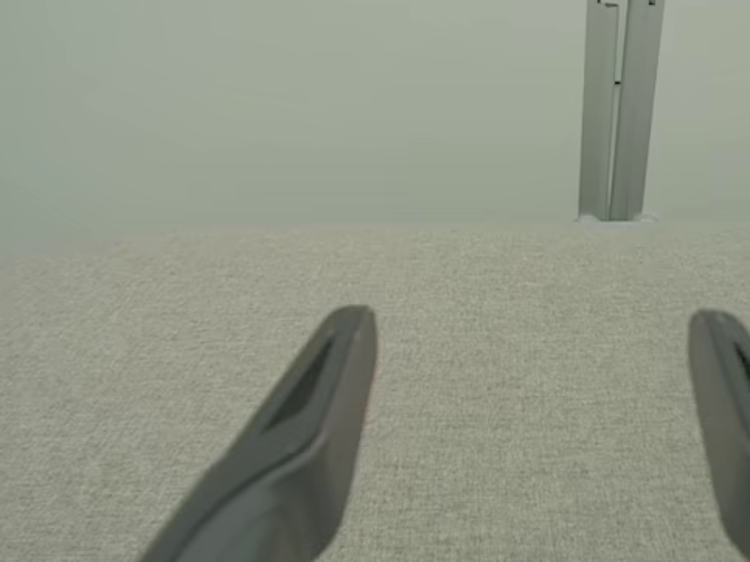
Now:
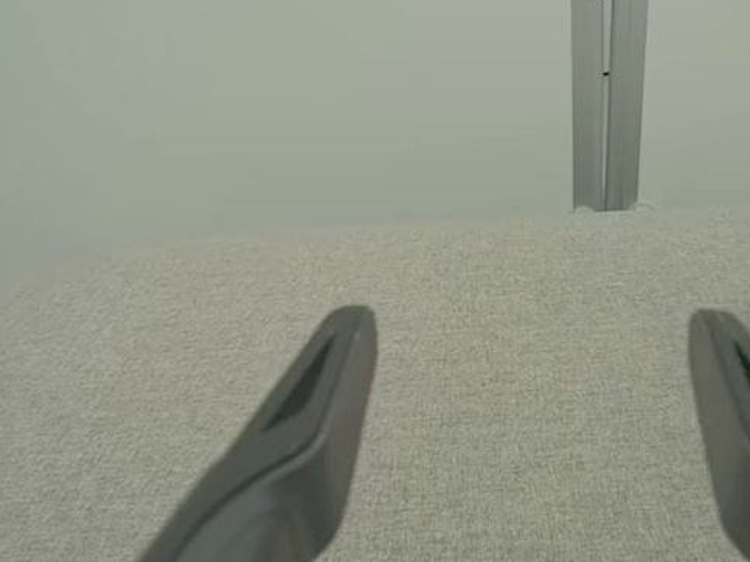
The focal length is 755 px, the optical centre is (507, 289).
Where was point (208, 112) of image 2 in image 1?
[220, 102]
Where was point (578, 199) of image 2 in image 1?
[583, 208]
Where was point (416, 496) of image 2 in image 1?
[421, 496]
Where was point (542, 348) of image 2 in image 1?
[549, 355]
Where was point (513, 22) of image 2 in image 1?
[528, 28]
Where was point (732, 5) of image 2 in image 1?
[746, 22]
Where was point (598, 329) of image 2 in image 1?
[605, 339]
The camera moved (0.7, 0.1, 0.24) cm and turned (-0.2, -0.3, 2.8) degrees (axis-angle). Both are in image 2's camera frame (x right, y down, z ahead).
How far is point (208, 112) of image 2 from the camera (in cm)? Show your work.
Same point in image 1: (220, 102)
Lens distortion: small
Corrected for the turn = (220, 102) rotated by (0.2, 0.3, -2.8) degrees = (215, 114)
Disparity in x = 215 - 208 = 7 px, too small to triangulate
Estimated depth ≈ 78.4 cm
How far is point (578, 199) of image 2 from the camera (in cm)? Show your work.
Same point in image 1: (583, 208)
Lens distortion: small
Corrected for the turn = (583, 208) rotated by (0.2, 0.3, -2.8) degrees = (583, 202)
Disparity in x = 583 - 578 = 5 px, too small to triangulate
Estimated depth ≈ 84.9 cm
